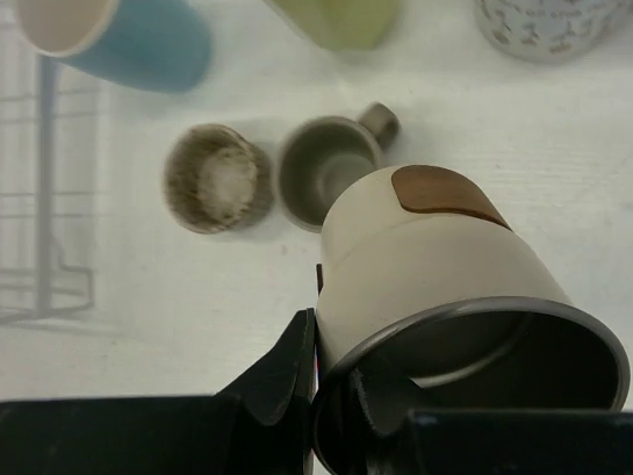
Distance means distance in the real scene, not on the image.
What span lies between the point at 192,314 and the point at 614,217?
0.954 ft

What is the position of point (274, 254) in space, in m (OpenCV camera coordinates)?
(-0.030, 0.013, 0.327)

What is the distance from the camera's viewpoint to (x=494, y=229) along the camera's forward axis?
12.1 centimetres

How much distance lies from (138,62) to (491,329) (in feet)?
0.861

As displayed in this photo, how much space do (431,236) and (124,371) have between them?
0.332 m

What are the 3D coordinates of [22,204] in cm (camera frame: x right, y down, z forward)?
(-26.4, -2.9, 41.6)

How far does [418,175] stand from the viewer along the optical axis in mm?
157

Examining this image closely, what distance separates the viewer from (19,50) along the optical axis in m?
0.421

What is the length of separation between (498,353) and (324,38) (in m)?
0.210

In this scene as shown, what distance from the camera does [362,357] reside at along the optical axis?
9.6 cm

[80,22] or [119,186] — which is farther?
[119,186]

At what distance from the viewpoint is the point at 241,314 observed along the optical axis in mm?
336

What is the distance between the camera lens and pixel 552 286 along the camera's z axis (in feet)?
0.349

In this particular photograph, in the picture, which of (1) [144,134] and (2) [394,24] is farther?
(1) [144,134]

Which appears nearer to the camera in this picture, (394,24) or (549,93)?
(549,93)

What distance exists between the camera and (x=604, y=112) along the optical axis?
0.257 metres

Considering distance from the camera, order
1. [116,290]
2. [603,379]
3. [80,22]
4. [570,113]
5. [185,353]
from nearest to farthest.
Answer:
[603,379], [570,113], [80,22], [185,353], [116,290]

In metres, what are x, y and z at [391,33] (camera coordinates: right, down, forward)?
(0.050, -0.134, 0.302)

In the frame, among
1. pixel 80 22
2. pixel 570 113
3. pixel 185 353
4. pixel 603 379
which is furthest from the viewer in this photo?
pixel 185 353

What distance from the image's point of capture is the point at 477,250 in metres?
0.111

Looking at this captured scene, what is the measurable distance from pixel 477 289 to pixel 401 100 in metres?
0.224

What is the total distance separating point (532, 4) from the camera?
207 mm

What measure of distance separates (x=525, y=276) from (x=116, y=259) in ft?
1.135
